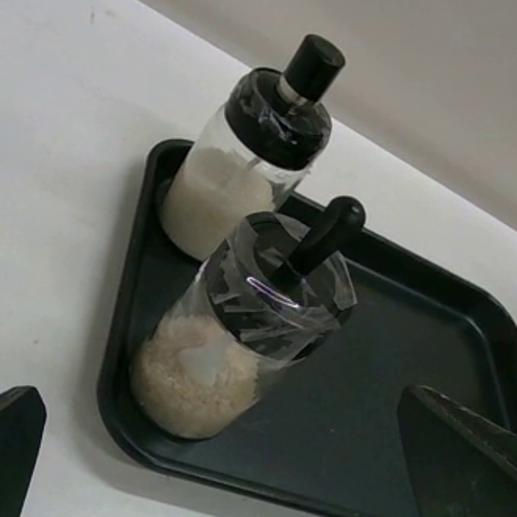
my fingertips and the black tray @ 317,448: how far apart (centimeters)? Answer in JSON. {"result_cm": 22.2}
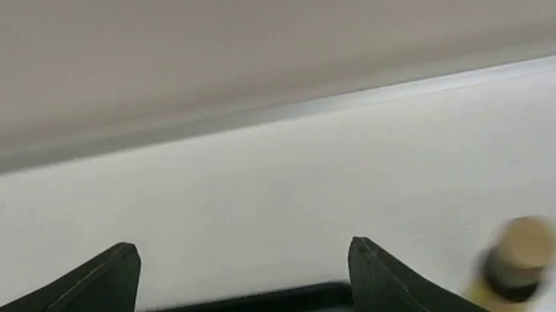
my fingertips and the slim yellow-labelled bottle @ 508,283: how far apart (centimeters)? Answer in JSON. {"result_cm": 21.7}
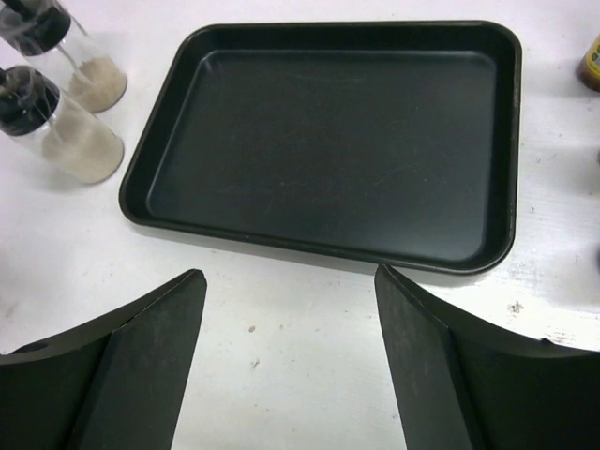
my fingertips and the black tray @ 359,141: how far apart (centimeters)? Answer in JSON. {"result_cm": 22.4}
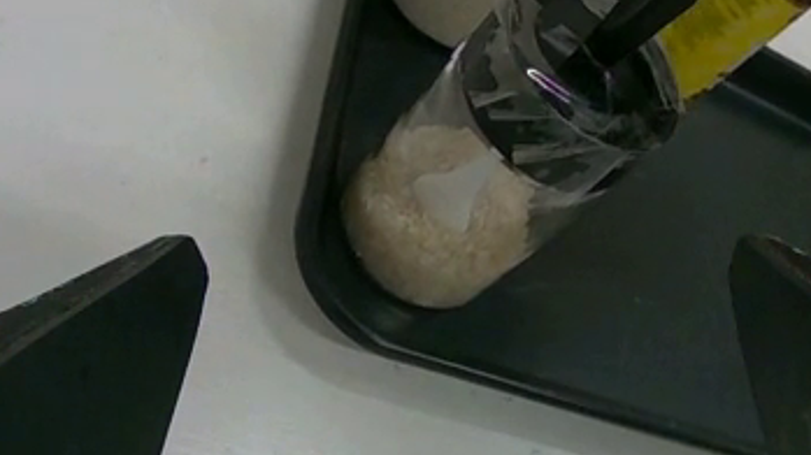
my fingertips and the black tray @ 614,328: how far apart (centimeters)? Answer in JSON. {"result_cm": 22.1}
